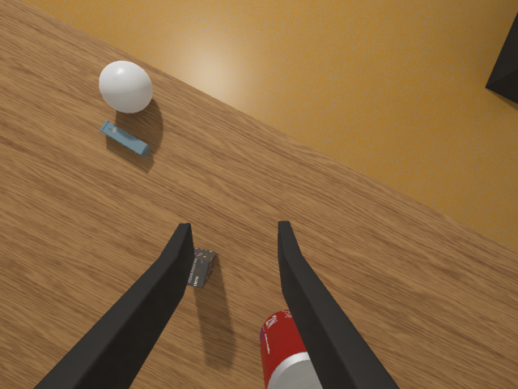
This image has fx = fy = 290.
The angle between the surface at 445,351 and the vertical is 90°.
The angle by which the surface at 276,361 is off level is 89°.
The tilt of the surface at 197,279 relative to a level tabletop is 0°.
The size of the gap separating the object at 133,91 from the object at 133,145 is 17 millimetres.
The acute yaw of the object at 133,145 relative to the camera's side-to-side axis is 31°.
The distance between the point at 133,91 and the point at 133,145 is 61 millimetres.
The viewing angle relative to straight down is 6°.
